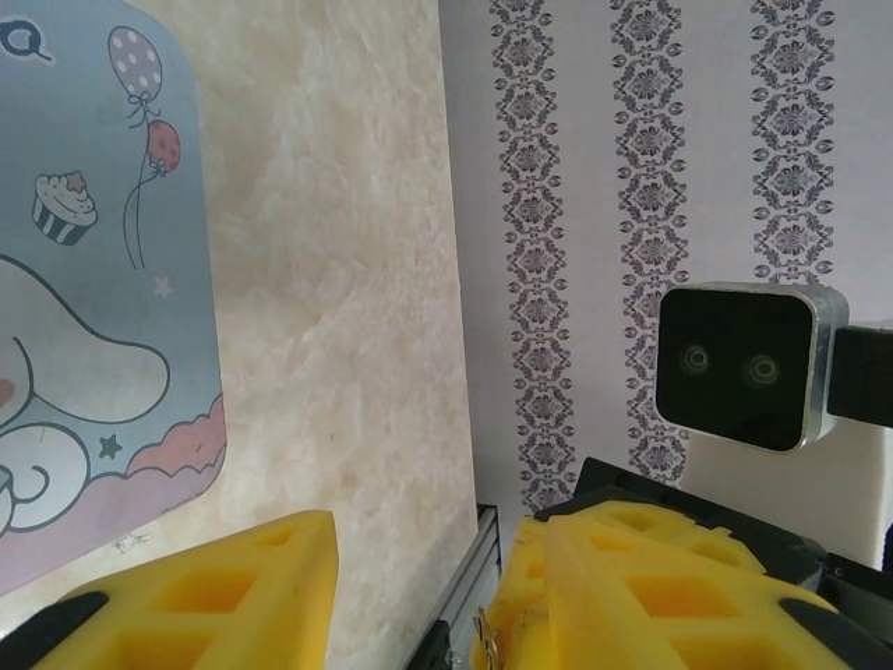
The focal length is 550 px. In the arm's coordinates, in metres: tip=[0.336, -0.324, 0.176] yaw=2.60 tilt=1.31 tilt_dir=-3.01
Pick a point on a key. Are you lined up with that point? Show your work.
Key: at (484, 639)
Spot straight below the gripper: (85, 515)
Error right in the image ~ 0.009 m
Error up in the image ~ -0.018 m
Image right, in the arm's axes = (cos(yaw), sin(yaw)) = (cos(2.60), sin(2.60)) = (-0.857, 0.516)
Image up, in the arm's axes = (-sin(yaw), cos(yaw)) = (-0.516, -0.857)
Move = error right * image right + error up * image up = 0.009 * (-0.857, 0.516) + (-0.018) * (-0.516, -0.857) = (0.002, 0.020) m
New position = tip + move = (0.336, -0.324) + (0.002, 0.020) = (0.338, -0.304) m
Distance to move = sqrt(0.002**2 + 0.020**2) = 0.02010 m
Lined up (within 0.02 m)? 0.02010 >= 0.02, so no
